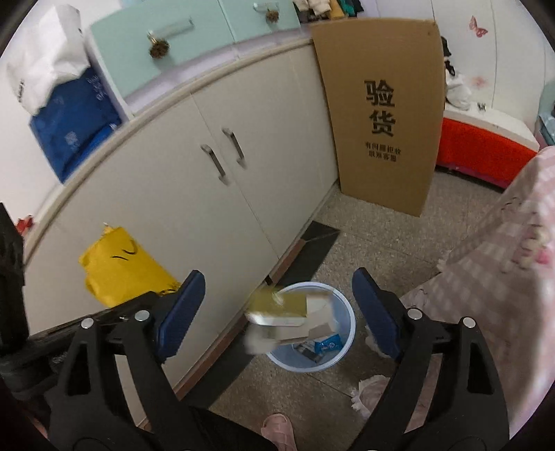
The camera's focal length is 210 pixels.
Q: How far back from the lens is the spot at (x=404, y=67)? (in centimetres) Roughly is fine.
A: ~45 cm.
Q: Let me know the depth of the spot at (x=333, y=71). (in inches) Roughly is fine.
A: ~24 in.
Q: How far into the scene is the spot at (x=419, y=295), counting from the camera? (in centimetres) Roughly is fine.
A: ~23 cm.
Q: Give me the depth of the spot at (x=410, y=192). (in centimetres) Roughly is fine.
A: ~79 cm.
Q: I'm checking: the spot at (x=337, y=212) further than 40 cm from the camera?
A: Yep.
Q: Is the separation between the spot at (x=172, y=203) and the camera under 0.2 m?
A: Nope.
